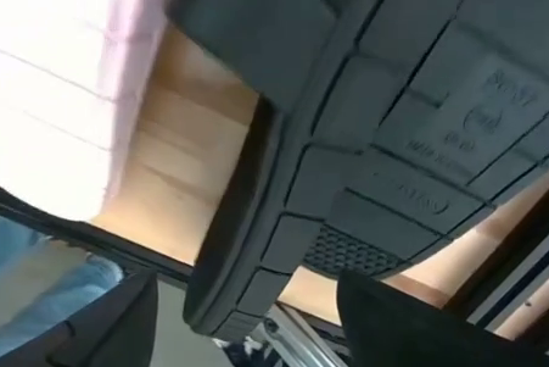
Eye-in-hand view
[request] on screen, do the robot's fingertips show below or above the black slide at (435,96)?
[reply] below
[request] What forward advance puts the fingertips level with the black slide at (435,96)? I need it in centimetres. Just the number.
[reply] 4.8
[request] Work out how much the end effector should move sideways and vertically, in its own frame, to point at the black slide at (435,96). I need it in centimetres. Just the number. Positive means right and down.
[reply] (6.4, -4.7)
